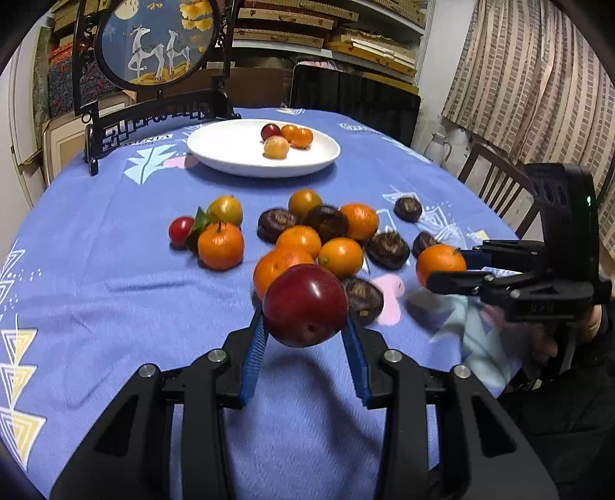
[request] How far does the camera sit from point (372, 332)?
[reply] approximately 9.3 cm
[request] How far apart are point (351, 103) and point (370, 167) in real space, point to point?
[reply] approximately 111.7 cm
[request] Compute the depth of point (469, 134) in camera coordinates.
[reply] approximately 115.4 cm
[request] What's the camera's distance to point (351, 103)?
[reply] approximately 122.7 cm
